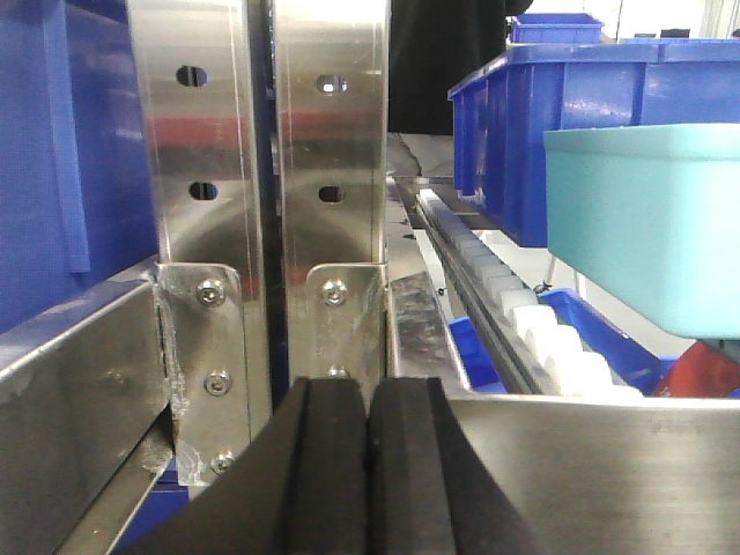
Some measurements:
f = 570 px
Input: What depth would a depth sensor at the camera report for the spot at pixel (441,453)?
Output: 85 millimetres
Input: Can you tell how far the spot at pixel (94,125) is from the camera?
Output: 312 millimetres
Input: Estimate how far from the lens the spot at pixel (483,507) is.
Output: 75 millimetres
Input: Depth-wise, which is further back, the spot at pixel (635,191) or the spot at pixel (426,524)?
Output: the spot at pixel (635,191)
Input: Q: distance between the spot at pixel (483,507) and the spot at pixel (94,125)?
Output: 304 millimetres
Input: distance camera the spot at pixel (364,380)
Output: 306 millimetres
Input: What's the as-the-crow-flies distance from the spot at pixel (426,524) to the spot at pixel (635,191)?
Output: 289 millimetres
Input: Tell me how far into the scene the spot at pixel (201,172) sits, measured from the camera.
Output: 246 millimetres
